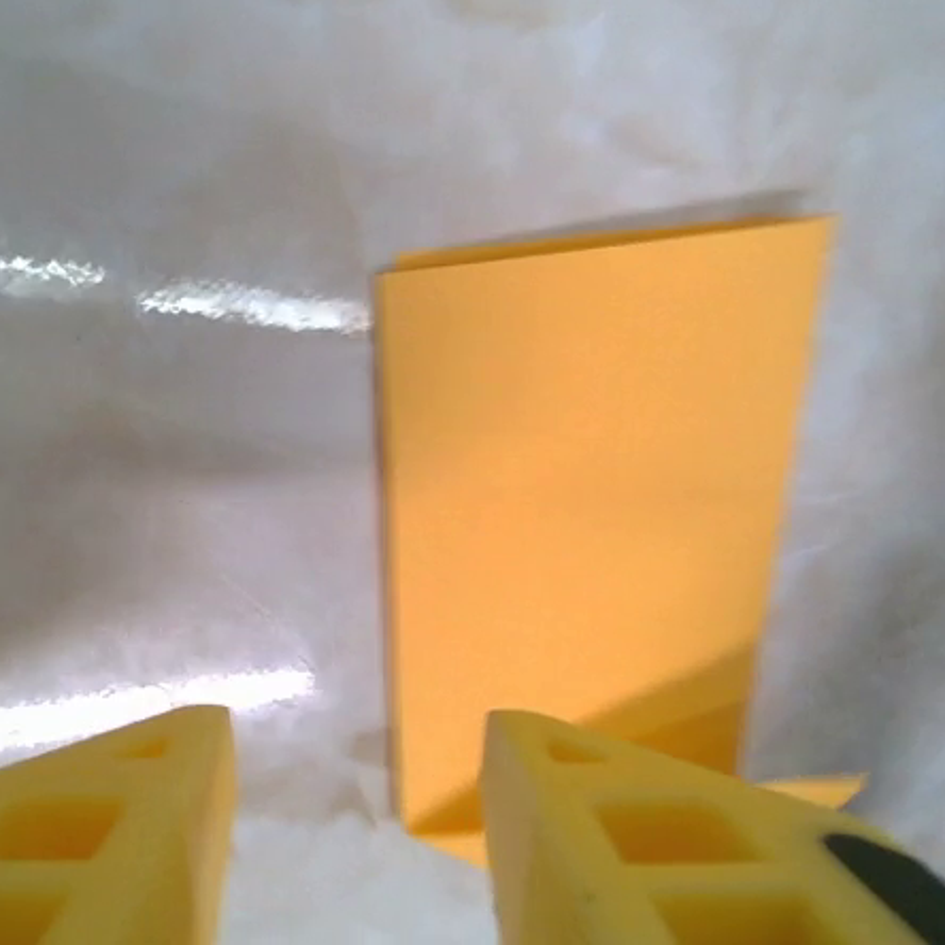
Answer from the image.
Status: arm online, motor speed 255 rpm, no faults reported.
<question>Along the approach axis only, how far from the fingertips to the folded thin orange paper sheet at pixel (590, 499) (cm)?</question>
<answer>5.8 cm</answer>
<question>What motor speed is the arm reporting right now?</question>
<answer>The arm is reporting a motor speed of 255 rpm.</answer>
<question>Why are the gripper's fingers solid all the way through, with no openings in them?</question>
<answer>They aren't solid; the gripper's fingers have openings in them.</answer>
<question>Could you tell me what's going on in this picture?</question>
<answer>A folded orange sheet lies on a shiny, pale greyish surface, with two yellow gripper fingers reaching in from the bottom edge.</answer>
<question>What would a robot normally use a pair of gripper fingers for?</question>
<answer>Grasping and holding objects</answer>
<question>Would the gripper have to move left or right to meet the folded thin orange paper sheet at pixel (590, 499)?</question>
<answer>right</answer>
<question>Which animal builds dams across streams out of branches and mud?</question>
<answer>The beaver</answer>
